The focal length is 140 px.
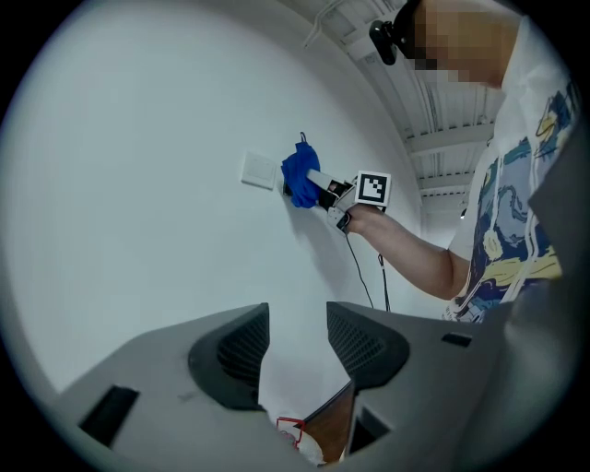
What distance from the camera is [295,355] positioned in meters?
0.401

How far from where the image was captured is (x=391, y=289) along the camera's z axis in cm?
87.6

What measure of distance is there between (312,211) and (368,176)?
0.230m

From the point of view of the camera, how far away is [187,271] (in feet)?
0.785

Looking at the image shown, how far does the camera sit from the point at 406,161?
1386mm

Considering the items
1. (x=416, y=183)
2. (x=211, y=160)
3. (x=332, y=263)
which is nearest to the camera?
(x=211, y=160)

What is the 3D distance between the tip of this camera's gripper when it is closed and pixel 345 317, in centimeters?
4.3

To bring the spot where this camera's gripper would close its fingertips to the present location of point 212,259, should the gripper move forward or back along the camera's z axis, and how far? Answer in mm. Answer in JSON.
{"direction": "forward", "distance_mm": 162}

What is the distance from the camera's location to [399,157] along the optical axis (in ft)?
4.143

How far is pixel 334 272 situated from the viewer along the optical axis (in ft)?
1.699

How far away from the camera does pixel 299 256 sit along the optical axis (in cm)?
41.7

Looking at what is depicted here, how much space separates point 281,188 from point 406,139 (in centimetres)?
237.3

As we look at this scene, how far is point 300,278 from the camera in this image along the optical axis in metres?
0.418

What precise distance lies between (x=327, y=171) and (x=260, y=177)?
295 mm

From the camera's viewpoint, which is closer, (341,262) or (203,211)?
(203,211)

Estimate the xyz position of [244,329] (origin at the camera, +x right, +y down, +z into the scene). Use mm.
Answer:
(-26, 48, 60)

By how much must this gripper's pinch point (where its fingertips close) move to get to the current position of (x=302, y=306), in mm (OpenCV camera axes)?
(11, 177, 313)

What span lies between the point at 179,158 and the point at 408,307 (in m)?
2.120

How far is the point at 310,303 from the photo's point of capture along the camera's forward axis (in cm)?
44.2

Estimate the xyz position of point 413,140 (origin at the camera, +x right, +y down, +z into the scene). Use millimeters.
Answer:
(1707, -1401, 1439)

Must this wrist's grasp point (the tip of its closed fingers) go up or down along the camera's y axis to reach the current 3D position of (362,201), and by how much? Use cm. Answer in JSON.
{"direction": "up", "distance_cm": 12.2}

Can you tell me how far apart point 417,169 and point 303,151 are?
2.547 metres

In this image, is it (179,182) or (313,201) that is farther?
(313,201)

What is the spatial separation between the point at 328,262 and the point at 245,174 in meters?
0.392

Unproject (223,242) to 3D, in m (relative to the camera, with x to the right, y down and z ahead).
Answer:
(-0.163, 0.016, 0.287)

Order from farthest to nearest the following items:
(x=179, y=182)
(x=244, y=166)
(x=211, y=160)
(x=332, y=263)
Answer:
(x=332, y=263) > (x=244, y=166) > (x=211, y=160) > (x=179, y=182)

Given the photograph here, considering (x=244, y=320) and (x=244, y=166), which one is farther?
(x=244, y=166)
